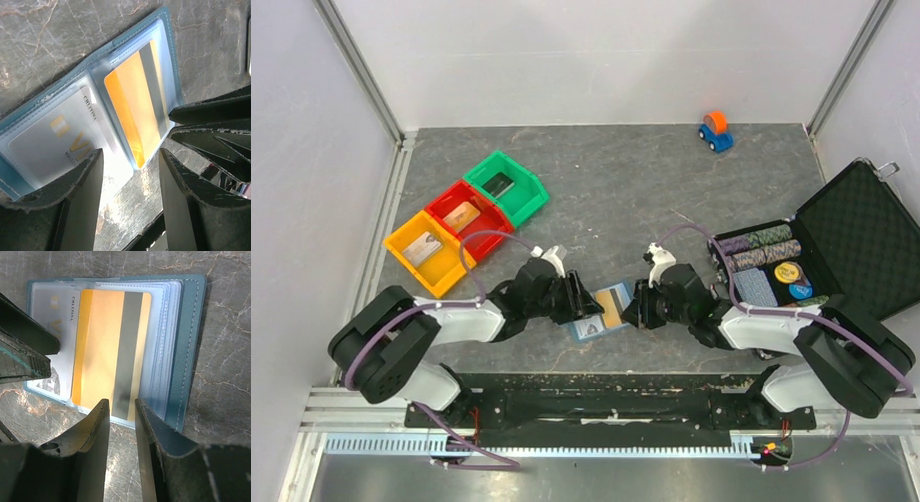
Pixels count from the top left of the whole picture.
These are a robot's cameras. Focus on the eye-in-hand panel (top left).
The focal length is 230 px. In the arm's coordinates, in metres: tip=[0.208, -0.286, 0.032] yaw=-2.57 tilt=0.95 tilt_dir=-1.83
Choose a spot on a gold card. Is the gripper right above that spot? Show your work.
Gold card: at (131, 104)
Where the gripper would land: (115, 148)
Gap right in the image ≈ 0.013 m
Gap up in the image ≈ 0.030 m
Image right, in the arm's axes = (cos(yaw), sin(yaw)) = (cos(-2.57), sin(-2.57)) = (-0.841, -0.541)
Image up, in the arm's axes = (-sin(yaw), cos(yaw)) = (0.541, -0.841)
Move = gap right × image right + gap up × image up = 0.013 × (-0.841, -0.541) + 0.030 × (0.541, -0.841) = (0.005, -0.032) m
Goal = tip + move = (0.208, -0.286) + (0.005, -0.032) = (0.213, -0.318) m
Distance to move = √(0.005² + (-0.032)²) = 0.032 m
Lined up (within 0.02 m)? 0.032 ≥ 0.02, so no
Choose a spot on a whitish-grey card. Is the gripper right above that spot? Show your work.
Whitish-grey card: at (50, 141)
Where the gripper would land: (115, 148)
Gap right in the image ≈ -0.047 m
Gap up in the image ≈ 0.018 m
Image right, in the arm's axes = (cos(yaw), sin(yaw)) = (cos(-2.57), sin(-2.57)) = (-0.841, -0.541)
Image up, in the arm's axes = (-sin(yaw), cos(yaw)) = (0.541, -0.841)
Move = gap right × image right + gap up × image up = -0.047 × (-0.841, -0.541) + 0.018 × (0.541, -0.841) = (0.049, 0.010) m
Goal = tip + move = (0.208, -0.286) + (0.049, 0.010) = (0.257, -0.276) m
Distance to move = √(0.049² + 0.010²) = 0.050 m
Lined up (within 0.02 m)? 0.050 ≥ 0.02, so no
